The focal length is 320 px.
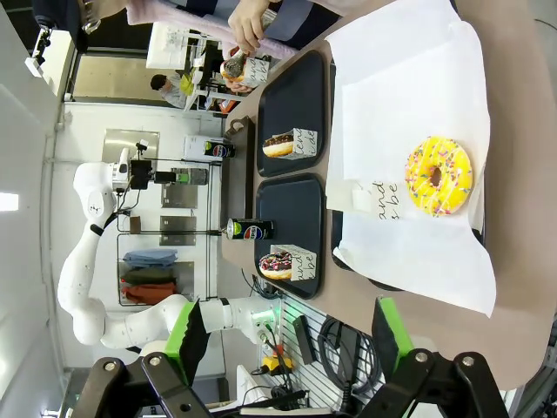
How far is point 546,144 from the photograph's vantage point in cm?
23.7

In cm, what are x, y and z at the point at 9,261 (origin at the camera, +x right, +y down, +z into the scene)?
(-269.3, 46.3, 228.3)

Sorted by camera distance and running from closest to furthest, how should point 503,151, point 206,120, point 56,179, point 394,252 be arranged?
point 503,151 < point 394,252 < point 56,179 < point 206,120

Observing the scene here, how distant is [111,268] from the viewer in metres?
3.62

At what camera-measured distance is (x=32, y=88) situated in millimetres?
2493

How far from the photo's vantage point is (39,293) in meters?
2.91

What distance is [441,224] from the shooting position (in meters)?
0.36

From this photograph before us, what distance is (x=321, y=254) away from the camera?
0.61 m

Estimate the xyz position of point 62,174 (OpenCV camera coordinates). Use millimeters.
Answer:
(-2812, -526, 3388)

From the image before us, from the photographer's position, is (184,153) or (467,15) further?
(184,153)

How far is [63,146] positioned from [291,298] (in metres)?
3.90

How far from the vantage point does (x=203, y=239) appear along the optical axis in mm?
4052

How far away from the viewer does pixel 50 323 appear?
3116 mm

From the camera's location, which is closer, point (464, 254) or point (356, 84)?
point (464, 254)

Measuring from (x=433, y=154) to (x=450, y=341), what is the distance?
236 millimetres

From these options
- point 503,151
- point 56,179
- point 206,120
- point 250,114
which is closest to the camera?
point 503,151

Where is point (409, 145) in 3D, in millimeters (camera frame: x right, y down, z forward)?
(181, -96, 405)

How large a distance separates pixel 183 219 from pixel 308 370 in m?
3.37

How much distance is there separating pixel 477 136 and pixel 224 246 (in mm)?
1062

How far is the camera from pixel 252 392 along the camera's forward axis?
1058 mm

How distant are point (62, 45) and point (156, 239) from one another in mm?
2932

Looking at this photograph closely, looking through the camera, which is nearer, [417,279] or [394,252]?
[417,279]

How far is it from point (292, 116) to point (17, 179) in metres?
3.26
